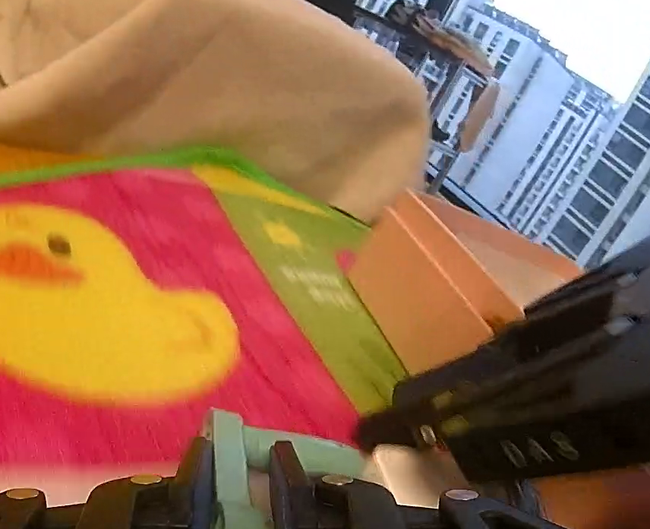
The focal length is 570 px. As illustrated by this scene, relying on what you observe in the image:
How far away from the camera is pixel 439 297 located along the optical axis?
28.1 centimetres

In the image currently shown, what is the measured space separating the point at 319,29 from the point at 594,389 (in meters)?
0.337

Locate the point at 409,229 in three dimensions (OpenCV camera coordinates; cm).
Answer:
(4.6, -1.9, 30.9)

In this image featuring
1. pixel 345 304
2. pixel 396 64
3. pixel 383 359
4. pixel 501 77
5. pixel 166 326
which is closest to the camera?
pixel 166 326

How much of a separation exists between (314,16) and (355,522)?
15.39 inches

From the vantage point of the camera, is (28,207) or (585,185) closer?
(28,207)

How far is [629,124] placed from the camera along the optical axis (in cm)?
220.4

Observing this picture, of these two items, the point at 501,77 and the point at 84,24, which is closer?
the point at 84,24

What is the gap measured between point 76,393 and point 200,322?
0.076 metres

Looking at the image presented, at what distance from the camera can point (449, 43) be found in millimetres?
2163

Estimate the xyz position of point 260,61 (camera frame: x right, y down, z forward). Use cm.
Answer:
(-3.9, -13.4, 35.9)

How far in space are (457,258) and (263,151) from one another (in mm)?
183

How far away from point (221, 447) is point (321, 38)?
0.325m

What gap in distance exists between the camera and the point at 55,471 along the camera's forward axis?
0.138 m

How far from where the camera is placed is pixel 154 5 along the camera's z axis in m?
0.295

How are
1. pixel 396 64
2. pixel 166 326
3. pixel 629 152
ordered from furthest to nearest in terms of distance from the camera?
pixel 629 152 → pixel 396 64 → pixel 166 326

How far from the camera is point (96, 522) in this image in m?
0.075

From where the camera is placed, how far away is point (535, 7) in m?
2.428

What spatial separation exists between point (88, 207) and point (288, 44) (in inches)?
7.13

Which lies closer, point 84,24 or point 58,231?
point 58,231

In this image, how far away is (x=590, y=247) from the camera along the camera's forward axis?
232.3 cm

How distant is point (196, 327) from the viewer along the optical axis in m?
0.232

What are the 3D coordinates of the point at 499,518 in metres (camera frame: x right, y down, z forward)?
(0.031, 0.041, 0.086)
